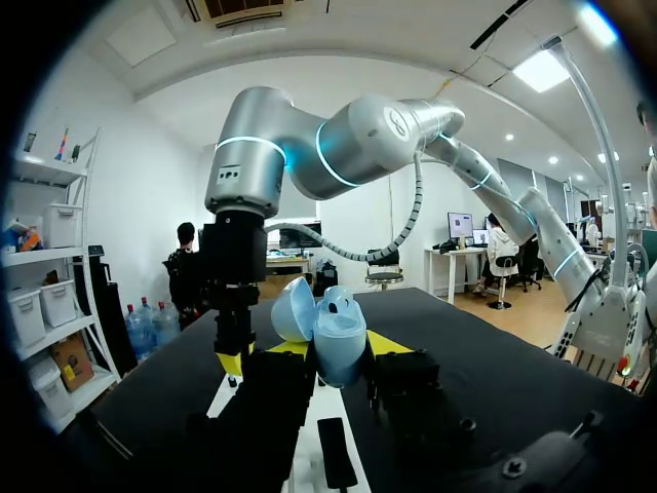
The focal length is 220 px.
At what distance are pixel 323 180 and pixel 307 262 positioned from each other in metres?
2.138

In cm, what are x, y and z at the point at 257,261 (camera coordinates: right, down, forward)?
(-9.0, 1.2, 22.5)

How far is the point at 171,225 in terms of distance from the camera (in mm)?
2109

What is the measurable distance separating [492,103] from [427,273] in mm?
2444

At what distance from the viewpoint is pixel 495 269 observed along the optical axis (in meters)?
1.977

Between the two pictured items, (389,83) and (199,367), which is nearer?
(199,367)

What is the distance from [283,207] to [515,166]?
15.038 feet

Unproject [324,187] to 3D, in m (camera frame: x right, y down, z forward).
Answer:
(-0.017, -0.079, 0.261)

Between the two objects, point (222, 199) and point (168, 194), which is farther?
point (168, 194)

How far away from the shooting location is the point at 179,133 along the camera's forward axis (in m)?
2.000

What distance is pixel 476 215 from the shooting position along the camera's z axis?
2919 millimetres

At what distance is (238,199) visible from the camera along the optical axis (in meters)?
0.206

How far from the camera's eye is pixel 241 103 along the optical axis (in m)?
0.215

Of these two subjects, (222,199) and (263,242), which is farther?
(263,242)

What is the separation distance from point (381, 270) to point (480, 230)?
5.262 feet

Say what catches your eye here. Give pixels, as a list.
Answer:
- pale blue earbud case (336, 331)

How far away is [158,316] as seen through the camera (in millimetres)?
1279

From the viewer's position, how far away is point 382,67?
4.668 ft
